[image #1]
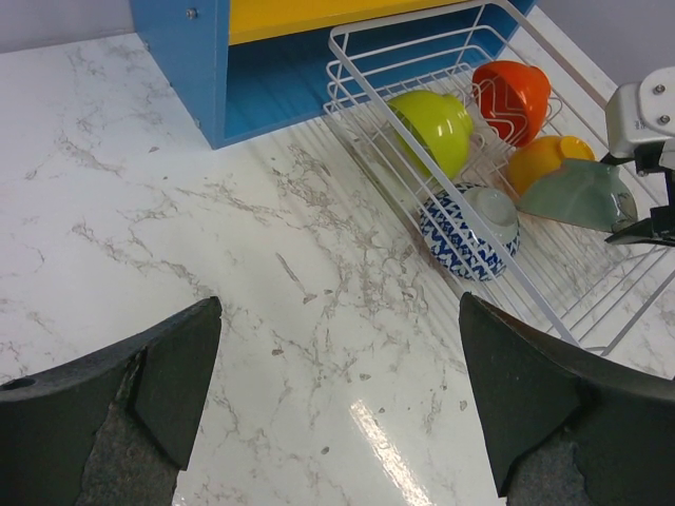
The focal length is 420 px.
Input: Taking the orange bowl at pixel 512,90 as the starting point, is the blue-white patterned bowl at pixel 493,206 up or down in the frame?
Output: down
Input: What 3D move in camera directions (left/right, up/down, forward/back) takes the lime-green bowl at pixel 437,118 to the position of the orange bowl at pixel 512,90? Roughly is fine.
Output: right by 10 centimetres; up by 5 centimetres; forward by 6 centimetres
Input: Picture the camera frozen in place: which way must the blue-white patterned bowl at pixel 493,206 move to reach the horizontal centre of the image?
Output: left
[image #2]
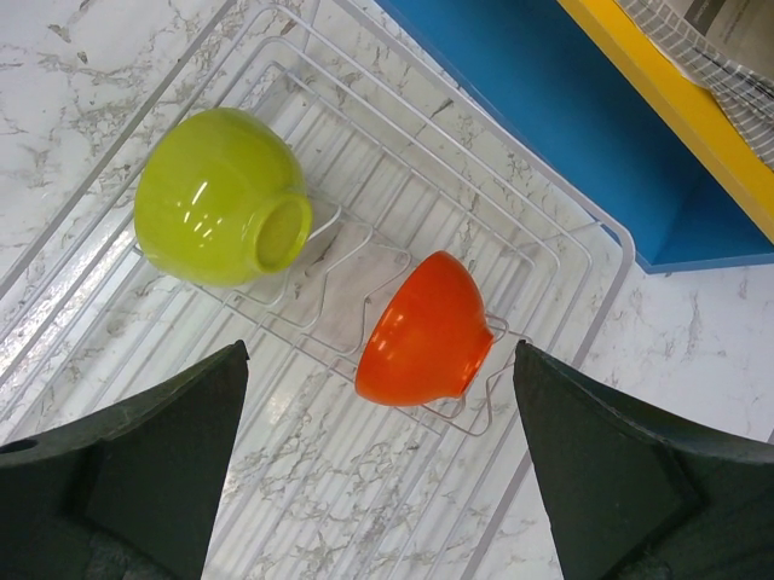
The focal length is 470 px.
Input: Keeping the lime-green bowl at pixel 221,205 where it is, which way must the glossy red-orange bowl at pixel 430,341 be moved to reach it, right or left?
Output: left
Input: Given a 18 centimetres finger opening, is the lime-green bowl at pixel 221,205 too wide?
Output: no
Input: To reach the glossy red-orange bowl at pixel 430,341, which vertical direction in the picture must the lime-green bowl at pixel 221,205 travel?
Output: down
